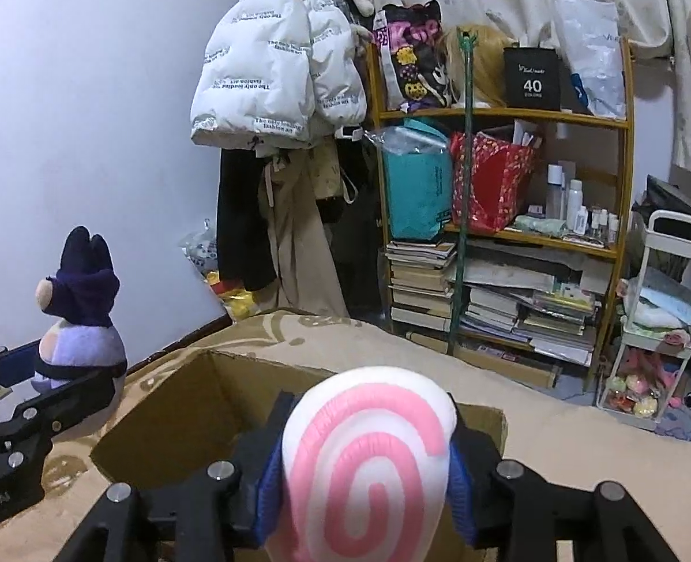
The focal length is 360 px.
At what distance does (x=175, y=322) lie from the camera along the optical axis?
1.213 m

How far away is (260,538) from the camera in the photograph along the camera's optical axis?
0.191 ft

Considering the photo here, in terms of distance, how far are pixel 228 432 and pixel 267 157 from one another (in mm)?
864

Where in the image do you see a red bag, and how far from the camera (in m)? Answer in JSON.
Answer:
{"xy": [491, 182], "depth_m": 0.829}

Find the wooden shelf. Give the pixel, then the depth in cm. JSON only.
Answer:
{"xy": [549, 116], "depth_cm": 68.5}

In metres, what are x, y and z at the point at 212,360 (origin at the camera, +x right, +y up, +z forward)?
(-0.115, -0.067, 0.287)

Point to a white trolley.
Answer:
(673, 298)

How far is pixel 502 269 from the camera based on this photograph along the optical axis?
940 mm

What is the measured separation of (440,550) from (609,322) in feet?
2.793

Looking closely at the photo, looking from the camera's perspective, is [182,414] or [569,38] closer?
[182,414]

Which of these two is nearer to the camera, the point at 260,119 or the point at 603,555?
the point at 603,555

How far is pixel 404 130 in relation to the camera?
896mm

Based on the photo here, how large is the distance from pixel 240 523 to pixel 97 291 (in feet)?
0.451

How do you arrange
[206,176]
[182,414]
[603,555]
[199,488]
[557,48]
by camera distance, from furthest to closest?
[206,176] → [557,48] → [182,414] → [199,488] → [603,555]

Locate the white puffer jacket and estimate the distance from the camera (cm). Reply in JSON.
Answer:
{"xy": [275, 72], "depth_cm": 72.0}

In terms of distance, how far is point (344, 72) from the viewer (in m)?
0.822

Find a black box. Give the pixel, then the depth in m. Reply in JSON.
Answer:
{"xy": [532, 79], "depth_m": 0.679}

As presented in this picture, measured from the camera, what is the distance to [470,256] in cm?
99.0

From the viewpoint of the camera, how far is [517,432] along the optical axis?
301 mm

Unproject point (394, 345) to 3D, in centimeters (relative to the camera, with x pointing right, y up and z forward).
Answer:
(6.8, -9.0, 48.9)

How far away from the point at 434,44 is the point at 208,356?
97.1 centimetres

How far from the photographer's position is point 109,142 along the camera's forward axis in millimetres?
911

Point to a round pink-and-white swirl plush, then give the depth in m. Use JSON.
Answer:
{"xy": [367, 482], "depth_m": 0.083}
